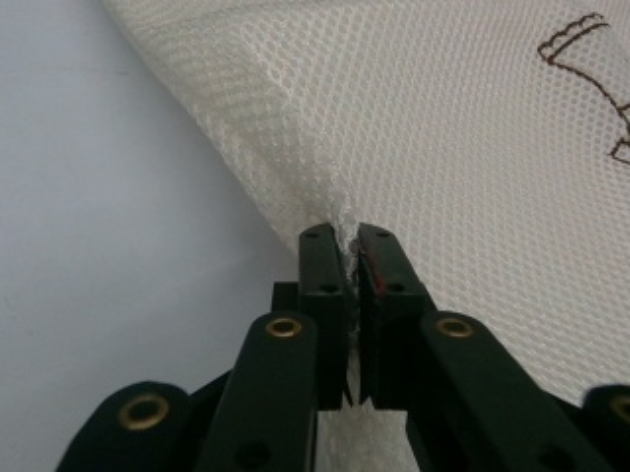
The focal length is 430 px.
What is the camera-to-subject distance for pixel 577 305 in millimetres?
171

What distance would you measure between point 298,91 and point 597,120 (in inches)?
5.89

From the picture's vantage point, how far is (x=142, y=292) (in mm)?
129

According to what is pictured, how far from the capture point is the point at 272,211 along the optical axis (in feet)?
0.435

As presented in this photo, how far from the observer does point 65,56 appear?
15.8cm

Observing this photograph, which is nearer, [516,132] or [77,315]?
[77,315]

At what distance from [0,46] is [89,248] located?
9.0 centimetres

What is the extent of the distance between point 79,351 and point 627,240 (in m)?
0.215

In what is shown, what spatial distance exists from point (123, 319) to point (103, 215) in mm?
36

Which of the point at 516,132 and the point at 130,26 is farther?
the point at 516,132

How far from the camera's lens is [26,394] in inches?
4.40

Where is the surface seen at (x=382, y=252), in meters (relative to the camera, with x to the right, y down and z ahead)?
(0.015, 0.004, 0.095)

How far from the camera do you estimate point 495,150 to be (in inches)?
7.48

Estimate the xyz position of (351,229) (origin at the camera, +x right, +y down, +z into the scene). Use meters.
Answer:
(0.010, -0.002, 0.117)

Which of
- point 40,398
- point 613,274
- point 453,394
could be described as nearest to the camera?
point 453,394

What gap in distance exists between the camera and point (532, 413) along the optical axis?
0.185 feet

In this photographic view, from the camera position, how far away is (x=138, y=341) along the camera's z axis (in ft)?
0.403

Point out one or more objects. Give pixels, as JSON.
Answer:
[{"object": "mesh", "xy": [475, 148]}]
